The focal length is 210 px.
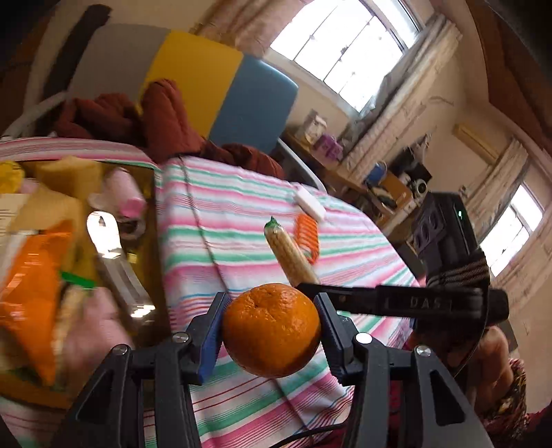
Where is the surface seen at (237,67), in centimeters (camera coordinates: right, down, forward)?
(-15.0, -76.0, 69.8)

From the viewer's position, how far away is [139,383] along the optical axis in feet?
0.188

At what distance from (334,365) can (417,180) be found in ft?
8.972

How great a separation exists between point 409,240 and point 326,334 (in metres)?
2.847

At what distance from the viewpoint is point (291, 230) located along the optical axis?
425mm

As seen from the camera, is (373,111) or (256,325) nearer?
(256,325)

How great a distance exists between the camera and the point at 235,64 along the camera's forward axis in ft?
2.224

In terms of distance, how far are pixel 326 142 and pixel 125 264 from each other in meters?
1.471

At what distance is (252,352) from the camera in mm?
82

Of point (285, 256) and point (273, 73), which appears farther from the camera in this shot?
point (273, 73)

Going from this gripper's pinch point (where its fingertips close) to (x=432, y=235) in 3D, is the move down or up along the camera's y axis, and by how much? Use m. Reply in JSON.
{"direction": "up", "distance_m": 0.039}

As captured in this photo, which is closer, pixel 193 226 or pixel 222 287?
pixel 222 287

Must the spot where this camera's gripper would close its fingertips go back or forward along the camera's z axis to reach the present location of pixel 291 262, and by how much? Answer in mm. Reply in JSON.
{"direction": "forward", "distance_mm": 80}

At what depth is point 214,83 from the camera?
69.8 centimetres

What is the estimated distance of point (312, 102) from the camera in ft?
4.023

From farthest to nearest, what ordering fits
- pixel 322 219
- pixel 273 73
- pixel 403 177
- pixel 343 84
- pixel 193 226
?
pixel 403 177, pixel 343 84, pixel 273 73, pixel 322 219, pixel 193 226

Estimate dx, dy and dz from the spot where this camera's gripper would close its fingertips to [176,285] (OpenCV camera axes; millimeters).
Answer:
(-100, 13, 74)

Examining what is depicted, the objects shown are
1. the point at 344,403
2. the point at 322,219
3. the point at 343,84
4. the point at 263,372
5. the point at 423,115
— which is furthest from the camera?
the point at 423,115

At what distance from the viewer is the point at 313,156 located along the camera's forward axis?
109.7 centimetres

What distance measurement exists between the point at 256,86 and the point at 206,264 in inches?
36.30

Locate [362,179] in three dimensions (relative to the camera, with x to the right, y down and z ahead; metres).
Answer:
(0.788, -0.525, 1.669)

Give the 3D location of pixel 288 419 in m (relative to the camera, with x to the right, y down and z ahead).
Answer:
(0.017, 0.176, 0.152)

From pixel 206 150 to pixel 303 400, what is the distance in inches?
22.30

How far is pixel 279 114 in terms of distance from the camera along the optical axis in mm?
939

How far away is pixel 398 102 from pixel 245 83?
4.116 feet

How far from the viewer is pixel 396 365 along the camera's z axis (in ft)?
0.199

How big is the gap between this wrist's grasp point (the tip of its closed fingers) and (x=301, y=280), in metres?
0.083
